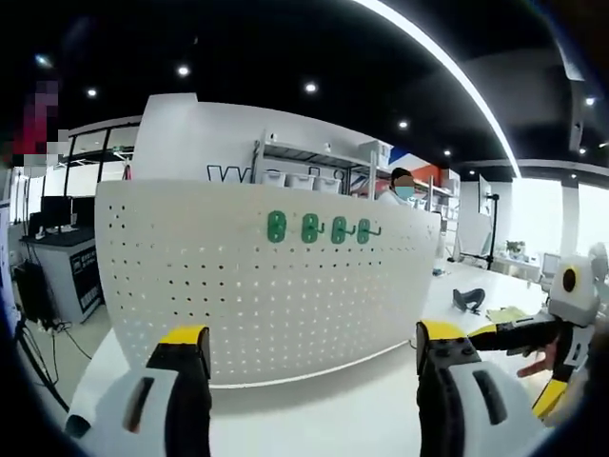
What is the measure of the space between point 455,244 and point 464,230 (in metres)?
0.631

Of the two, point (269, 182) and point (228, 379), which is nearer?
point (228, 379)

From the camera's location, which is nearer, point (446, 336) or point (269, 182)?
point (446, 336)

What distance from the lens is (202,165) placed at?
7.303 ft

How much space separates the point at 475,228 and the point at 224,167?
539.2 cm

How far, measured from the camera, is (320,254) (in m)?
0.316

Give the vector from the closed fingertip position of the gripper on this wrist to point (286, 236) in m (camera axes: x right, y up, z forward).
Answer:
(-0.030, 0.046, 0.166)

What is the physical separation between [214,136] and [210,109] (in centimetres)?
43.4

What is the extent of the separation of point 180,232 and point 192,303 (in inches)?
4.11

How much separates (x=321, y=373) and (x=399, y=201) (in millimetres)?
1459

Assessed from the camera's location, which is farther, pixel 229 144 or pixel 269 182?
pixel 229 144

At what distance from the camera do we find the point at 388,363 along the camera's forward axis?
391 mm

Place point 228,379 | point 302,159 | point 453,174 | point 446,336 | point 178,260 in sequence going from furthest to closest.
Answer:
1. point 453,174
2. point 302,159
3. point 228,379
4. point 178,260
5. point 446,336

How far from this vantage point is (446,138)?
2.918 metres

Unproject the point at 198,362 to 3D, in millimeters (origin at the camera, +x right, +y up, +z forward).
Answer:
(-49, -56, 65)

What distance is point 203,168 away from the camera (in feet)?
7.346

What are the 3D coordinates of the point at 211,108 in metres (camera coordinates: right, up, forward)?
(-1.343, 1.727, 2.134)

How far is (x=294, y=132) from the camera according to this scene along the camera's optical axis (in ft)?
8.806

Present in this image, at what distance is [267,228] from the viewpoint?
0.277m

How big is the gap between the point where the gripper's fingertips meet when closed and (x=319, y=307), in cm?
22.1

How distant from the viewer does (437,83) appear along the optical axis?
163.6cm

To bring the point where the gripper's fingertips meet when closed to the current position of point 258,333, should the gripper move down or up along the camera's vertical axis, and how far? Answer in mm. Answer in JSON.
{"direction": "down", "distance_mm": 113}

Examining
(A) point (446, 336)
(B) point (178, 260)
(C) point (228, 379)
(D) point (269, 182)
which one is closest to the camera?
(A) point (446, 336)

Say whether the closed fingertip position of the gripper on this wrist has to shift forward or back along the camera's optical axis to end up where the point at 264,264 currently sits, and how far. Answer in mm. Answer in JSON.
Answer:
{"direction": "forward", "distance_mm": 158}

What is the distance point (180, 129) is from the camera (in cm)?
191.3

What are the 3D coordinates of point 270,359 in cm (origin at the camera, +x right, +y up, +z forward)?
(-7.0, -22.8, 30.9)

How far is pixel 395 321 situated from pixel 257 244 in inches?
14.88
